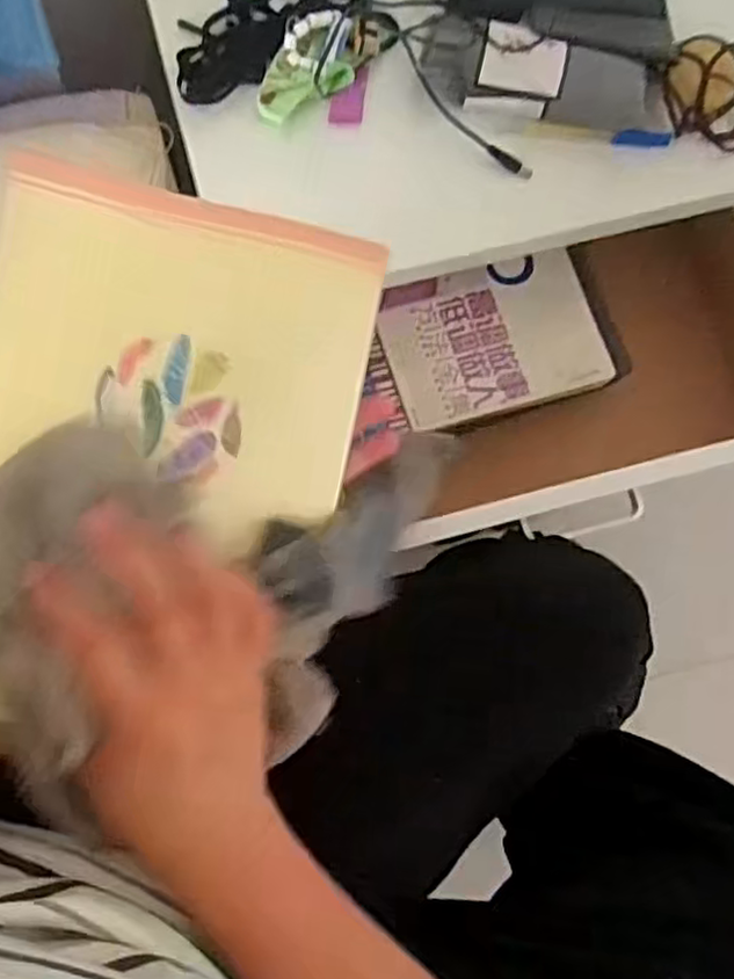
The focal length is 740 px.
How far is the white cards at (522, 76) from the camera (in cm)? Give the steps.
Edges: (465, 68), (563, 82)
Actual span parallel to the image plane ≈ 6.8 cm
Span in the image = √((563 - 465)² + (82 - 68)²) = 99 px
Depth = focal length · actual span / span in the image = 740 · 6.8 / 99 = 50.8 cm
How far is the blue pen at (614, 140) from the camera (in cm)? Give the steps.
Edges: (520, 131), (674, 141)
Actual span parallel to the image plane ≈ 10.8 cm
Span in the image = √((674 - 520)² + (141 - 131)²) = 154 px
Depth = focal length · actual span / span in the image = 740 · 10.8 / 154 = 51.9 cm
